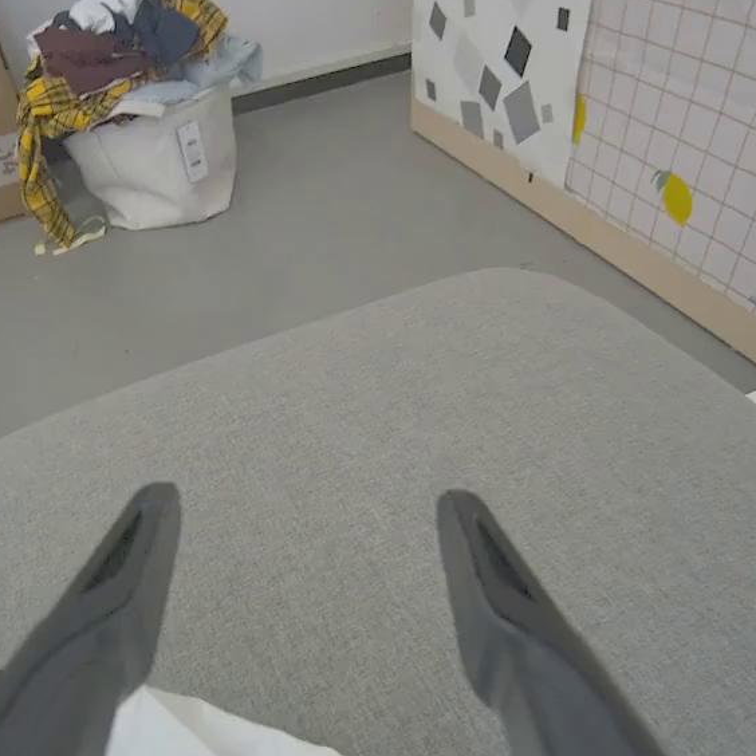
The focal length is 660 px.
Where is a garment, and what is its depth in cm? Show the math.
Position in the image: (85, 55)
Edges: (45, 70), (117, 41)
Size in the image = sqrt((117 - 45)**2 + (70 - 41)**2) = 78 px
Physical size ~ 14.9 cm
Distance from the camera = focal length * physical size / size in the image = 660 * 14.9 / 78 = 126.1 cm
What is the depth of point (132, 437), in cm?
41.8
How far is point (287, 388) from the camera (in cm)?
42.9
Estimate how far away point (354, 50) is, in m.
1.86
